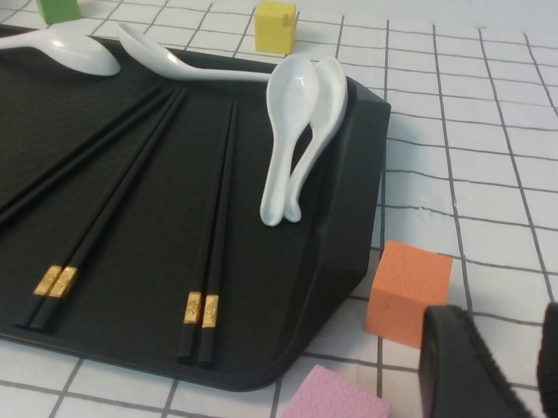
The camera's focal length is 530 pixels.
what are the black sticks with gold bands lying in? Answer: they're lying in the black tray.
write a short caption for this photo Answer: a dark tray of utensils sits on a white surface with grid lines, with a few colorful blocks around it.
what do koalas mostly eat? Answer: koalas mostly eat eucalyptus leaves.
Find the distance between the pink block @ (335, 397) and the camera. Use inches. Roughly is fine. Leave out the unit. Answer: 9
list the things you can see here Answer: black tray, white spoons, black and gold chopsticks, colored blocks, gripper fingers
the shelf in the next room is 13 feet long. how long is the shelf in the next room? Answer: the shelf in the next room is 13 feet long.
